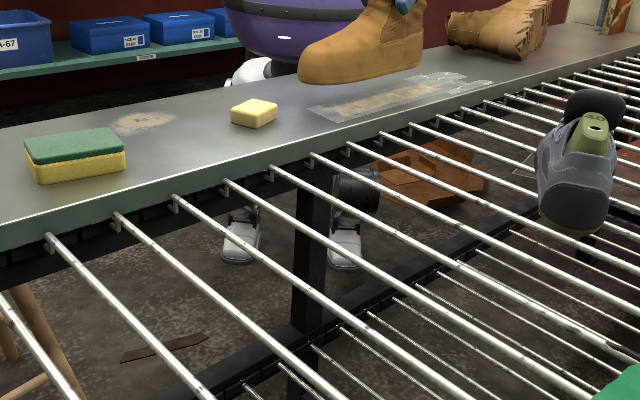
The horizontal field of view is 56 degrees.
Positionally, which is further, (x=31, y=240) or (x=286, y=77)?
(x=286, y=77)

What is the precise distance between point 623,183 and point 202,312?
116.2cm

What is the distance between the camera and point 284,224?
2.11 metres

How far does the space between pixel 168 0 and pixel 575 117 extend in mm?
2988

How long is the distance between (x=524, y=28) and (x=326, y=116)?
22.59 inches

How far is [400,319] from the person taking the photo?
1677mm

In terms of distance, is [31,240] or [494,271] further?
[494,271]

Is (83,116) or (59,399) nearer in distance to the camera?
(83,116)

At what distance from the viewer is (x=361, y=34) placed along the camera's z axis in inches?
36.99

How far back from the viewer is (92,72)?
10.370ft

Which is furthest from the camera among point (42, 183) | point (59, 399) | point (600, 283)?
point (600, 283)

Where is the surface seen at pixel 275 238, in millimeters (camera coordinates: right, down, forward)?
(-149, 129, 2020)

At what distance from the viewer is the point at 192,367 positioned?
146.0 cm

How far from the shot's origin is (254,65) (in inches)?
69.00

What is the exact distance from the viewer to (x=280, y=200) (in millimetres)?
2267

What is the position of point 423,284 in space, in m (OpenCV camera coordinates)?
(0.214, 0.175, 1.247)

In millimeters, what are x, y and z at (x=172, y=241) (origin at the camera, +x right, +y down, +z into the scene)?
(-481, 135, 1962)

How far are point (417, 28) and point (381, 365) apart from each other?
2.807 ft

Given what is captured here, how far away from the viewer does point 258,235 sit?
1988mm

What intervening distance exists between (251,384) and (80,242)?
412 mm

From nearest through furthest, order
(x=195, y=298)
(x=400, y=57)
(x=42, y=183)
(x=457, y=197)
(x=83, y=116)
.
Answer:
(x=42, y=183) < (x=83, y=116) < (x=400, y=57) < (x=195, y=298) < (x=457, y=197)

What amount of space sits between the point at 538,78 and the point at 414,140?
0.37 metres

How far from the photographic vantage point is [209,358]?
1491mm
